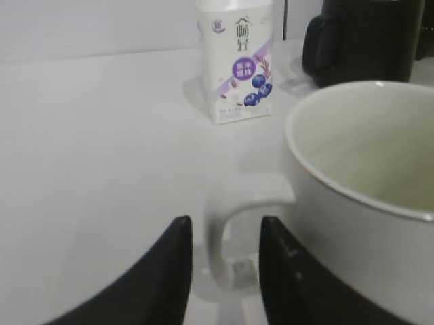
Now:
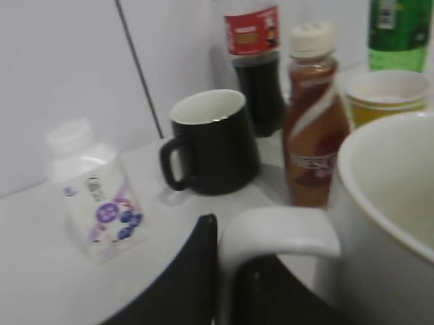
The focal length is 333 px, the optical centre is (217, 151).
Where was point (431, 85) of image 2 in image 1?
out of view
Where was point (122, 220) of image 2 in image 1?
[254, 83]
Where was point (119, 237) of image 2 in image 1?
[244, 103]
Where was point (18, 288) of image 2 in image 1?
[135, 124]
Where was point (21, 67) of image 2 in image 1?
out of view
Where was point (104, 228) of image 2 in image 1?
[235, 85]
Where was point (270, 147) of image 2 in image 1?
[419, 69]
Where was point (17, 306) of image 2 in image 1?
[134, 137]
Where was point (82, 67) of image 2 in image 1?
out of view
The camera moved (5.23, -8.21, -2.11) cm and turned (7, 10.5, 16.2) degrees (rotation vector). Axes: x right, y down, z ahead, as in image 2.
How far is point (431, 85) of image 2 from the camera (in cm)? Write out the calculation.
Match in image 1: out of view, so can't triangulate
Depth ≈ 29.4 cm
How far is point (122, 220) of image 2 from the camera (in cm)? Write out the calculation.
Match in image 1: (254, 83)
Lens distortion: small
Without the rotation = (254, 83) rotated by (-7, -10.5, -16.2) degrees = (179, 125)
Disparity in y = 125 - 220 = -95 px
Pixels from centre = 125 - 151 = -26 px
Depth = (focal length * move down - pixels from centre * move ahead) / disparity = (333 * (-8.21) - (-26) * (-2.11)) / (-95) = (-2733.93 - 54.86) / (-95) = -2788.79 / (-95) = 29.4 cm
